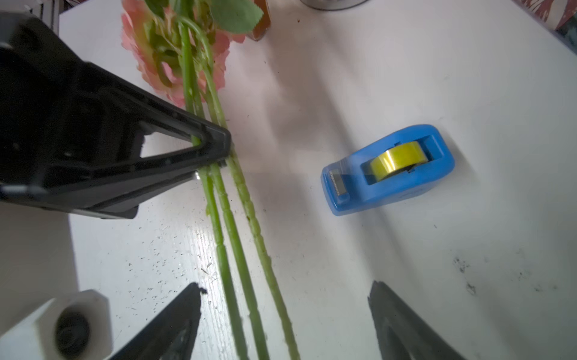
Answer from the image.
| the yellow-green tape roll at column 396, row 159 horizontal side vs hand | Right. |
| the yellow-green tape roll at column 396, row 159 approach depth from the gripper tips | 10.5cm. |
